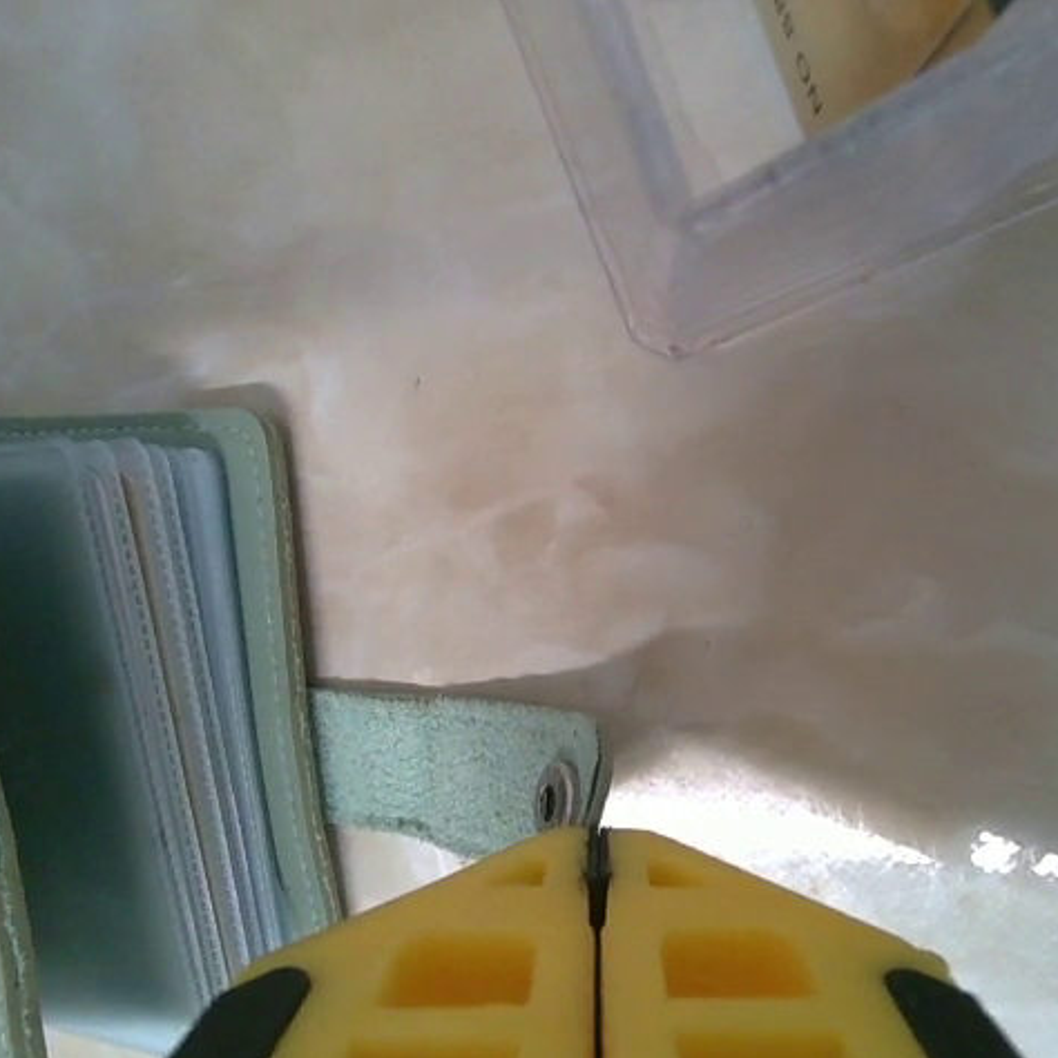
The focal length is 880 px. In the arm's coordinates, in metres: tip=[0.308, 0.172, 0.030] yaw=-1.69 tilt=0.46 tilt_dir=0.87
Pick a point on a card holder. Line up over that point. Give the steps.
Card holder: at (117, 844)
Where the gripper would land: (663, 787)
Gap right in the image ≈ -0.068 m
Gap up in the image ≈ -0.009 m
Image right, in the arm's axes = (cos(yaw), sin(yaw)) = (cos(-1.69), sin(-1.69)) = (-0.119, -0.993)
Image up, in the arm's axes = (-sin(yaw), cos(yaw)) = (0.993, -0.119)
Move = gap right × image right + gap up × image up = -0.068 × (-0.119, -0.993) + (-0.009) × (0.993, -0.119) = (-0.001, 0.069) m
New position = tip + move = (0.308, 0.172) + (-0.001, 0.069) = (0.307, 0.241) m
Length of the move = √((-0.001)² + 0.069²) = 0.069 m
Already lined up (within 0.02 m)? 0.069 ≥ 0.02, so no
